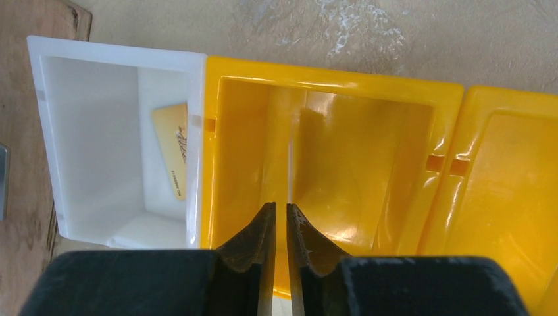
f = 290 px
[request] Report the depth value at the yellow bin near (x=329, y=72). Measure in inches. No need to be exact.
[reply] 5 inches
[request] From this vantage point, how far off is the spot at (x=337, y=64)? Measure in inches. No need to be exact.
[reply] 8 inches
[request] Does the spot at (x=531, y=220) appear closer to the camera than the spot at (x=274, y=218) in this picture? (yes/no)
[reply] no
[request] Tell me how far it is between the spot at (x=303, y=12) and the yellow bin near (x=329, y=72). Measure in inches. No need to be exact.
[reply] 4 inches
